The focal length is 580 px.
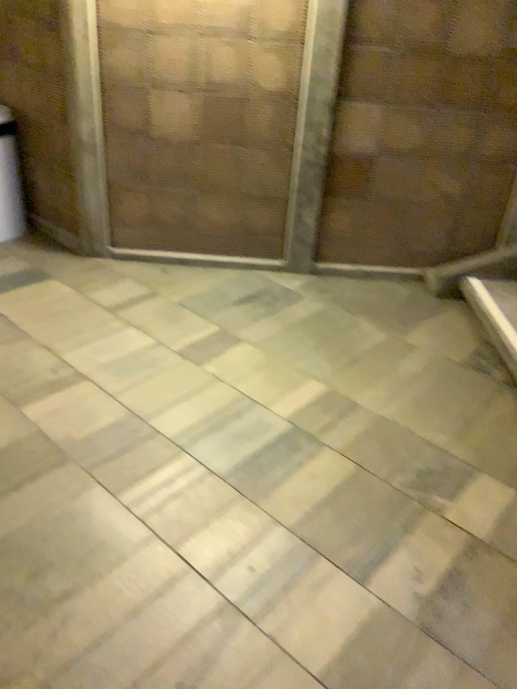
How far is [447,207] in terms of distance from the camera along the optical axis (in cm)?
319

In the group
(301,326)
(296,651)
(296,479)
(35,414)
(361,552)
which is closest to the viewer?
(296,651)

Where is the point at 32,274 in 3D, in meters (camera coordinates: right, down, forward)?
(-1.25, -0.35, 3.19)

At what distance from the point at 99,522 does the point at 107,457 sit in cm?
28

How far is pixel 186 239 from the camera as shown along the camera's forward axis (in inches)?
132

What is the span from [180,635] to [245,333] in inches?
60.4

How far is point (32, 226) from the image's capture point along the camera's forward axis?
3646 millimetres

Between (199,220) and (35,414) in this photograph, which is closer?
(35,414)

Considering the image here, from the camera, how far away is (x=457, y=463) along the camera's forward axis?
211cm

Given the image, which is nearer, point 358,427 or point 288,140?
point 358,427

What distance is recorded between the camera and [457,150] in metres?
3.03

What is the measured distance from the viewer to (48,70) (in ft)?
10.2

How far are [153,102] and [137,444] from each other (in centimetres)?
182

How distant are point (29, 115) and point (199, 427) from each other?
2281mm

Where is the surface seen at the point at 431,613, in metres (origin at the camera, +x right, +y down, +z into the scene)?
(0.47, 0.76, 1.58)

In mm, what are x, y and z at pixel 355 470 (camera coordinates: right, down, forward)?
(346, 474, 2037)

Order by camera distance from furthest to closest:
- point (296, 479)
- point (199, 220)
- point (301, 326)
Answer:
1. point (199, 220)
2. point (301, 326)
3. point (296, 479)

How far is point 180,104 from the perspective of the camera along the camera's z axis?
9.71 feet

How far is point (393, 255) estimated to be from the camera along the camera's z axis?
11.0 ft

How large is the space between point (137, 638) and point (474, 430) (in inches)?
57.9

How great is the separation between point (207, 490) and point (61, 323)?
127cm

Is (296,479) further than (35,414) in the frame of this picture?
No

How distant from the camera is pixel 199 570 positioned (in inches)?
64.6
